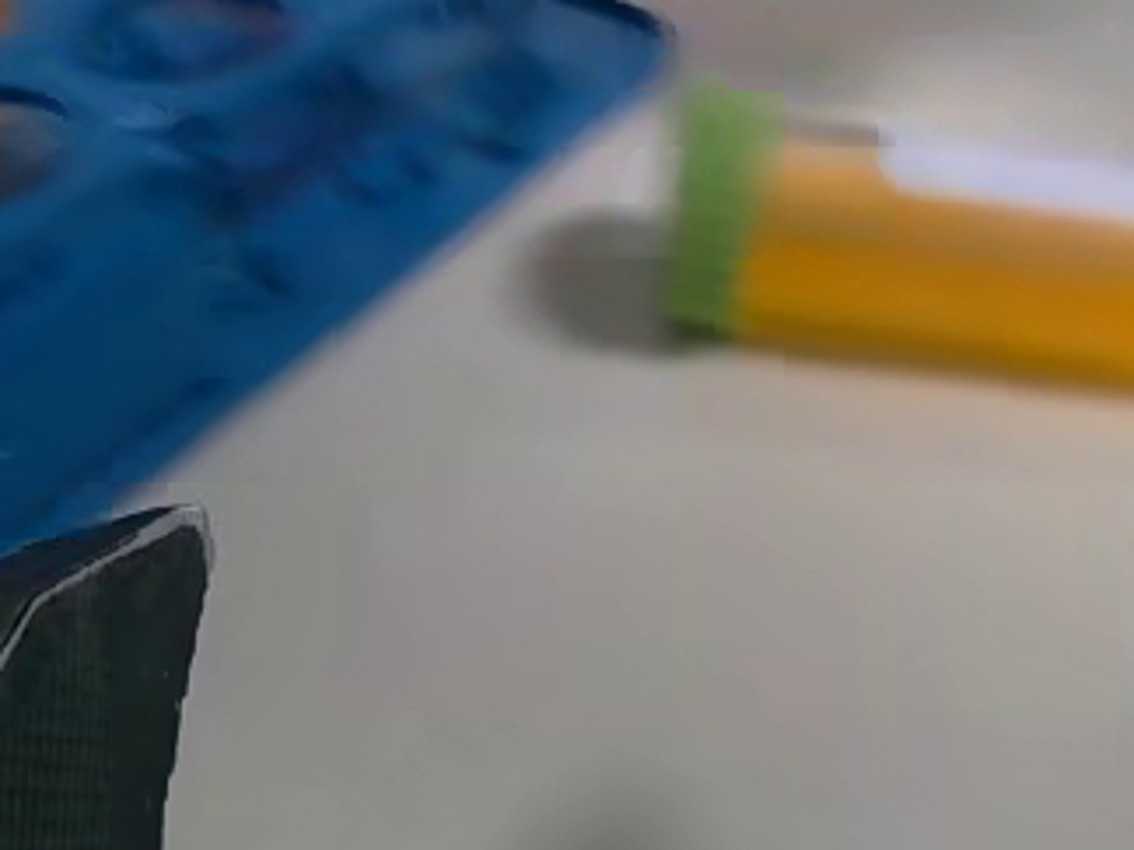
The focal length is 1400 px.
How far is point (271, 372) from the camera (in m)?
0.197
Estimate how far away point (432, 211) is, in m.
0.223
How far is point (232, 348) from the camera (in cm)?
19.5
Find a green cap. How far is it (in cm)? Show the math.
Pixel: (726, 131)
Edge pixels: (680, 322), (738, 91)
Span in the image = √((738 - 680)² + (322 - 91)²) = 238 px
Real span ≈ 3.3 cm
Distance = focal length · real span / span in the image = 1400 · 3.3 / 238 = 19.4 cm
